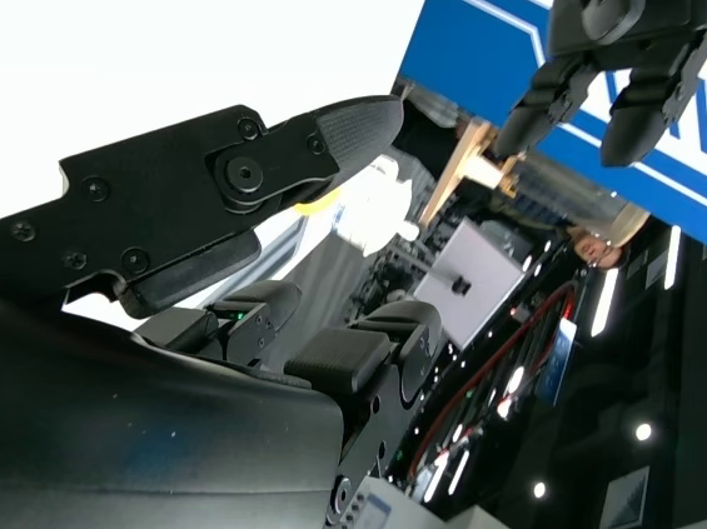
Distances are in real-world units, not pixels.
Operator: How far does the spot at pixel x=442, y=264 sit from the spot at pixel x=463, y=410? Answer in a sentence.
Robot: It comes to 11.5 feet.
Operator: How far does the spot at pixel x=543, y=378 sit from the spot at pixel x=300, y=19? Answer in a sentence.
Robot: It comes to 13.4 feet.
Operator: How far does the spot at pixel x=391, y=500 sit from the spot at pixel x=581, y=472? Answer in a sentence.
Robot: It comes to 4.9 feet.
Operator: Compute the depth of the spot at pixel x=463, y=410 in camera coordinates. Tell me briefly.
Robot: 15.3 feet.
Operator: which one is more distant the spot at pixel x=581, y=472 or the spot at pixel x=682, y=11
Answer in a sentence.
Robot: The spot at pixel x=581, y=472 is more distant.
Operator: What distance separates the spot at pixel x=442, y=264 from the camera? Answer in a sentence.
Robot: That's 5.0 feet.
Operator: depth check: the spot at pixel x=300, y=19 vs the spot at pixel x=391, y=500, which is farther
Answer in a sentence.
Robot: The farther one is the spot at pixel x=391, y=500.
Operator: Say the depth of the spot at pixel x=543, y=378. Tell me briefly.
Robot: Looks like 13.1 feet.
